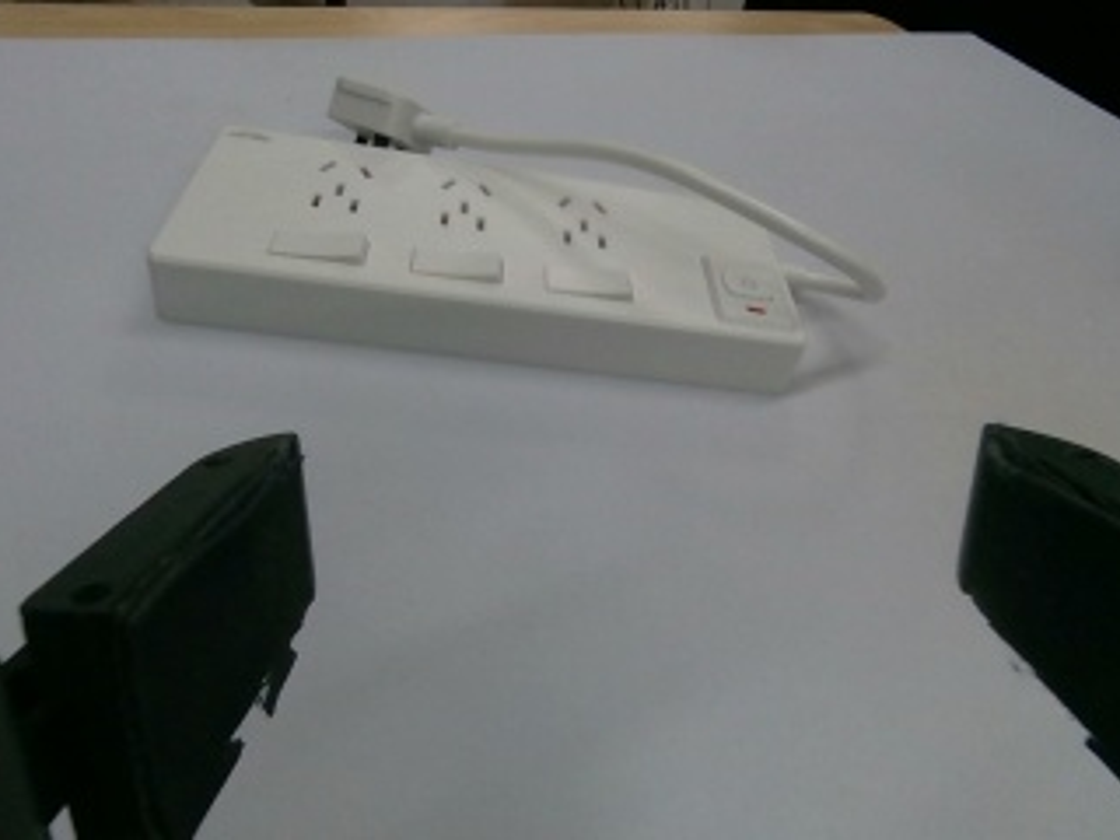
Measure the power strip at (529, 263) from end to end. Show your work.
Physical size: about 20.9 cm
Edge pixels: (169, 219), (787, 296)
Size in the image = sqrt((787 - 169)^2 + (296 - 219)^2) = 623 px
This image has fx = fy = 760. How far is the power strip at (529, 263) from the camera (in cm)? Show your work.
Depth = focal length * physical size / size in the image = 760 * 20.9 / 623 = 25.5 cm
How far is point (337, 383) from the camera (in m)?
0.24
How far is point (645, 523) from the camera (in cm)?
22.3
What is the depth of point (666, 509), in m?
0.23
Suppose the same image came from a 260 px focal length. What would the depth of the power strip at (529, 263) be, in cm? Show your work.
Depth = focal length * physical size / size in the image = 260 * 20.9 / 623 = 8.7 cm
